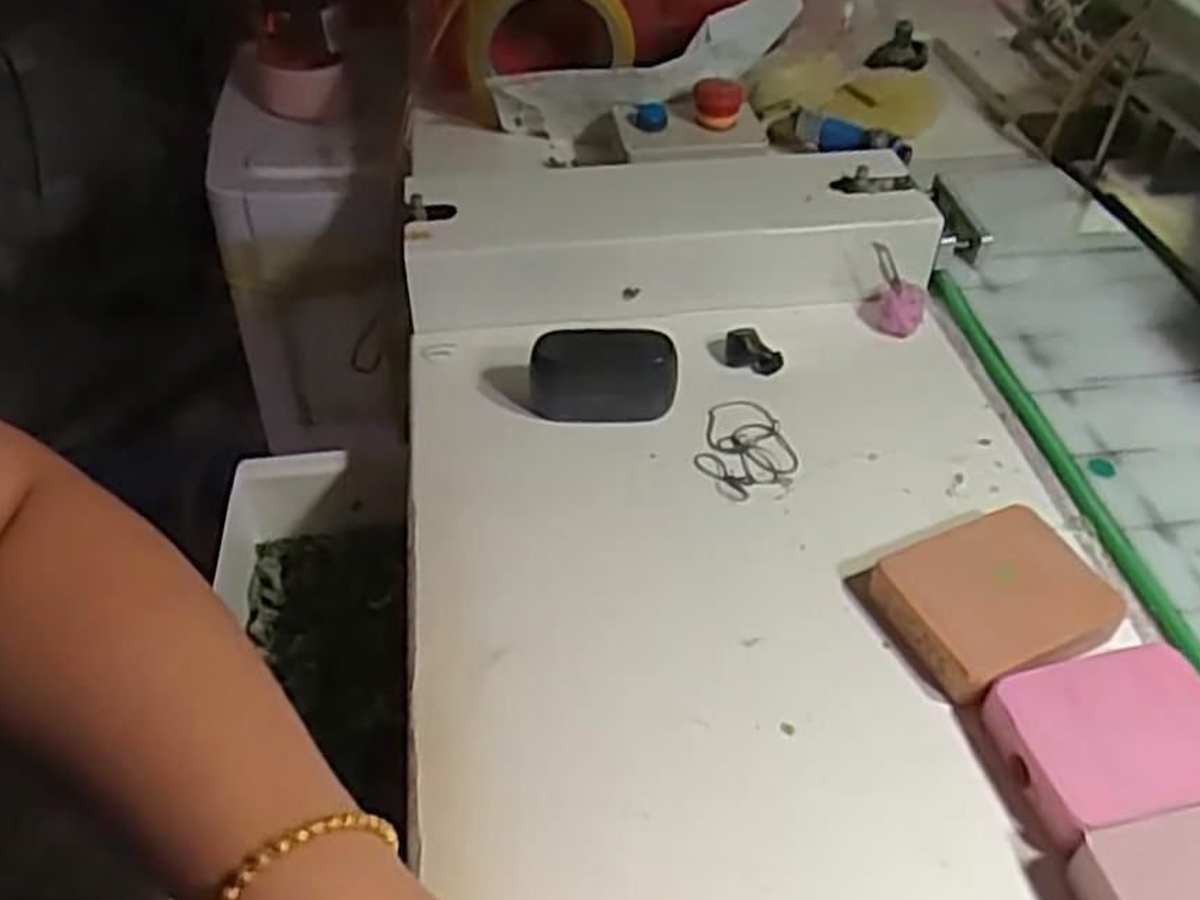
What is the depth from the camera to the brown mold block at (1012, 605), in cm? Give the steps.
Edges: (899, 643), (1082, 559)
Real size across the line of sight ~ 7.0 cm
Size in the image = sqrt((1082 - 899)**2 + (643 - 559)**2) = 201 px
Focal length ~ 1000 px
Distance from the camera = focal length * real size / size in the image = 1000 * 7.0 / 201 = 34.8 cm
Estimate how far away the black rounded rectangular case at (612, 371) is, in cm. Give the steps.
Edges: (528, 376), (677, 376)
Real size across the line of sight ~ 6.4 cm
Size in the image = 677 - 528 = 149 px
Distance from the camera = focal length * real size / size in the image = 1000 * 6.4 / 149 = 43.0 cm
